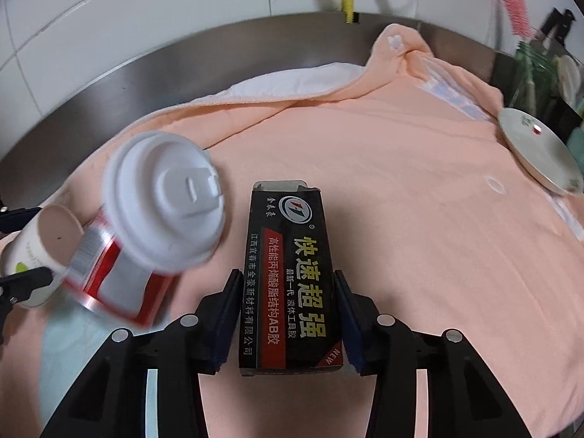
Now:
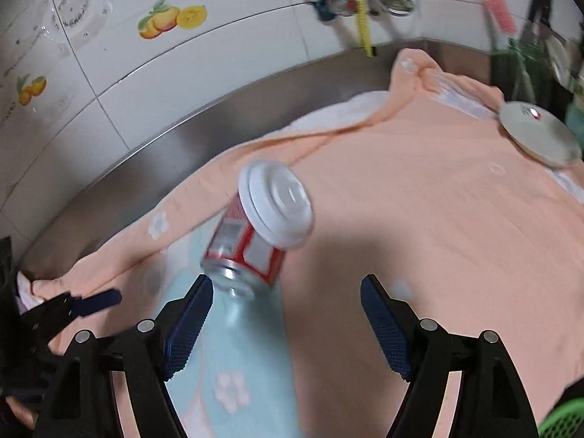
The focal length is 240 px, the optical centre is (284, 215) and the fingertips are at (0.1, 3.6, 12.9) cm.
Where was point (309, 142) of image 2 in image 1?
[248, 113]
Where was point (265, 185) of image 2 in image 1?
[141, 177]
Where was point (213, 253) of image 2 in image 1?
[69, 278]
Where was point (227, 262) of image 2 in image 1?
[82, 294]
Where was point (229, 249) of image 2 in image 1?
[84, 276]
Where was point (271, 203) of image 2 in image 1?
[147, 205]
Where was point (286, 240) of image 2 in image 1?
[174, 261]
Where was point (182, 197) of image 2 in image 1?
[88, 175]
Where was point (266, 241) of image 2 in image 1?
[140, 264]
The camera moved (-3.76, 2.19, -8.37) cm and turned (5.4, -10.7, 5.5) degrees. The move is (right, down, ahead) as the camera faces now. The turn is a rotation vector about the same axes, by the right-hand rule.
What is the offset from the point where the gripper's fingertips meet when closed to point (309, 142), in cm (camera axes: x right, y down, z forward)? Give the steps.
Same point in image 1: (248, 113)
Lens distortion: too large to triangulate
Depth by eye ≈ 34.4 cm
Right of the camera ≈ 3.7 cm
Down from the camera ≈ -10.9 cm
From the fingertips = (right, down, depth) − fingertips = (3.7, -10.9, 34.4) − (0.1, 3.6, 12.9) = (3.6, -14.5, 21.5) cm
Between the fingers? no
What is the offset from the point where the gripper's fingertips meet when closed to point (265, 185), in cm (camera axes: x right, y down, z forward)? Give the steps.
Same point in image 1: (141, 177)
Lens distortion: too large to triangulate
Depth by eye ≈ 20.4 cm
Right of the camera = (x − centre x) × depth ÷ focal length = (265 − 284) × 20.4 ÷ 240 = -1.6 cm
Down from the camera = (y − centre y) × depth ÷ focal length = (185 − 215) × 20.4 ÷ 240 = -2.5 cm
From the fingertips = (right, down, depth) − fingertips = (-1.6, -2.5, 20.4) − (0.1, 3.6, 12.9) = (-1.7, -6.1, 7.5) cm
Between the fingers? no
